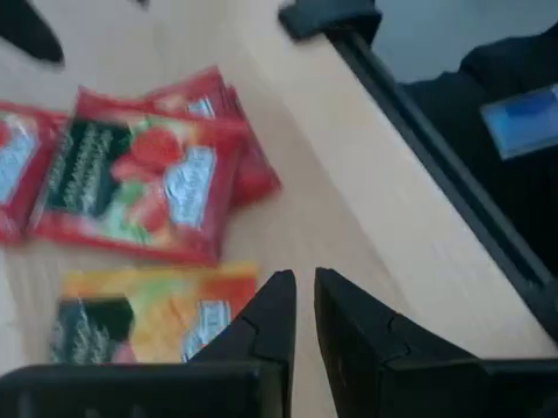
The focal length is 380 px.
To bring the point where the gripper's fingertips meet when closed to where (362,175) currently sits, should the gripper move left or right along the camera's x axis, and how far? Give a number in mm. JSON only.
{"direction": "right", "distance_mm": 32}

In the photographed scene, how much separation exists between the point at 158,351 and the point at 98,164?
80 mm

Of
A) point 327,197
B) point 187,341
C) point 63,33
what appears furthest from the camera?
point 63,33

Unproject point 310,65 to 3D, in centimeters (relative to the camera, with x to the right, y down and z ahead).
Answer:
(1.7, -7.8, 20.6)

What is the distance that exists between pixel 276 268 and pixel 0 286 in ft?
0.357

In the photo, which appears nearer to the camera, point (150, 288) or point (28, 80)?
point (150, 288)

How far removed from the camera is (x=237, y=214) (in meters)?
0.164

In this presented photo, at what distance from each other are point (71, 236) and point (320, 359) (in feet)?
0.357

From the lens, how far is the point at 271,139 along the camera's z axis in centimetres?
18.3

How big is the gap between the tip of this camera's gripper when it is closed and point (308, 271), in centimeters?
4.6

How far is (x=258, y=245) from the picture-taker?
158mm

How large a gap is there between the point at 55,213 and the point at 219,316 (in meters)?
0.079

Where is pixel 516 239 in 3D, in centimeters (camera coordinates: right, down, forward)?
(10.7, 1.4, 17.1)

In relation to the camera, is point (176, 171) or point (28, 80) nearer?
point (176, 171)

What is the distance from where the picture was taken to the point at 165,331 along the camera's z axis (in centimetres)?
13.9

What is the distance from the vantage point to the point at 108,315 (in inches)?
5.52

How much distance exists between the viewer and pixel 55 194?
15.2 cm

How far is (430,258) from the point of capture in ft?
0.532

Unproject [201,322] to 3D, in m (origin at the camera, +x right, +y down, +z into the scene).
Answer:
(-0.029, 0.043, 0.142)

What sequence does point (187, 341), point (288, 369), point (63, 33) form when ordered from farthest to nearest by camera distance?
point (63, 33) > point (187, 341) > point (288, 369)

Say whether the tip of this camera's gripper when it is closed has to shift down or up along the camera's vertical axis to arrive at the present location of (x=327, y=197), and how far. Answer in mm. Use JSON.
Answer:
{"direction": "up", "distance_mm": 25}

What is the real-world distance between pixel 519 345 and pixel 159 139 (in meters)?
0.167

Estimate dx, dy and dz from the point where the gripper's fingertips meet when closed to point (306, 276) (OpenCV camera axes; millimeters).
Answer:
(4, 8, 44)

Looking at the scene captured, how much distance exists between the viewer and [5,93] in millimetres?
183

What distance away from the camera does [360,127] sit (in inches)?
7.49

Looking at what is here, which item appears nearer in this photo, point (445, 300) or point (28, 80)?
point (445, 300)

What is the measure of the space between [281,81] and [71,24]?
124 millimetres
